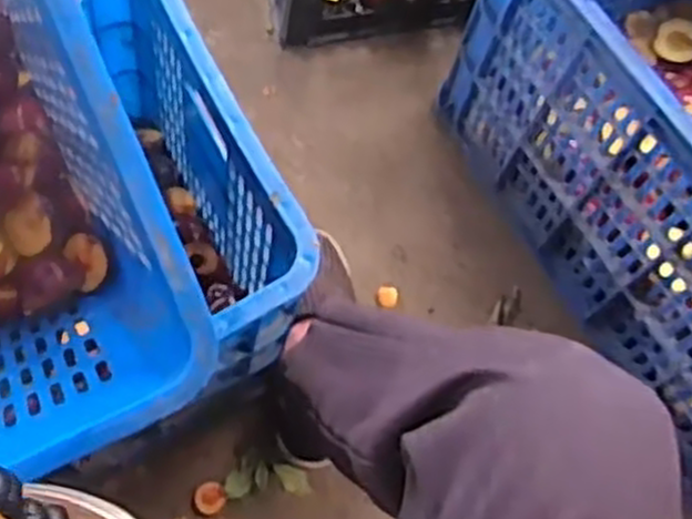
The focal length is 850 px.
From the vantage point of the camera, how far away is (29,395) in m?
0.53

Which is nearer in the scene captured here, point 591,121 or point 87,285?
point 87,285

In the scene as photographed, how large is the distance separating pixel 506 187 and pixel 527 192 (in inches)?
1.23

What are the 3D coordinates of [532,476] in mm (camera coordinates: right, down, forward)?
(82, 97, 434)

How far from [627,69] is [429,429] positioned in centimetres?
38.4

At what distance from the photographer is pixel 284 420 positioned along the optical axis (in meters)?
0.86

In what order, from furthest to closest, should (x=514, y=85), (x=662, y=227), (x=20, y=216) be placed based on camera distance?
1. (x=514, y=85)
2. (x=662, y=227)
3. (x=20, y=216)

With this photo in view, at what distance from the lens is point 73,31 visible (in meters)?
0.42

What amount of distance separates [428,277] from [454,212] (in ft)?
0.27

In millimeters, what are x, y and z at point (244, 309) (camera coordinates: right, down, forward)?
(-70, 34, 584)

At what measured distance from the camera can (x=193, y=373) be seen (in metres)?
0.49

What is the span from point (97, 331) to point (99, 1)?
34.3 centimetres

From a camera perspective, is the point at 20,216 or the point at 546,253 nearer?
the point at 20,216

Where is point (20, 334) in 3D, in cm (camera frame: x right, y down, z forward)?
(-24.1, 5.7, 61.4)

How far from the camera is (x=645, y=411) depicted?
454 mm

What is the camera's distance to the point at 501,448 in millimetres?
448

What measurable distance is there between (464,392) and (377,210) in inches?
19.97

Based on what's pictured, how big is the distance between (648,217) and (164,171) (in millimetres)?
463

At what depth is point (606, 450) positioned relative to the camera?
16.96 inches

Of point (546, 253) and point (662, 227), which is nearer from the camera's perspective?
point (662, 227)

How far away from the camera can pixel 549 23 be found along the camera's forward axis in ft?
2.58

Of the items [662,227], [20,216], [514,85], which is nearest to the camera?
[20,216]

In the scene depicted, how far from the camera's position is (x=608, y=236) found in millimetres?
857
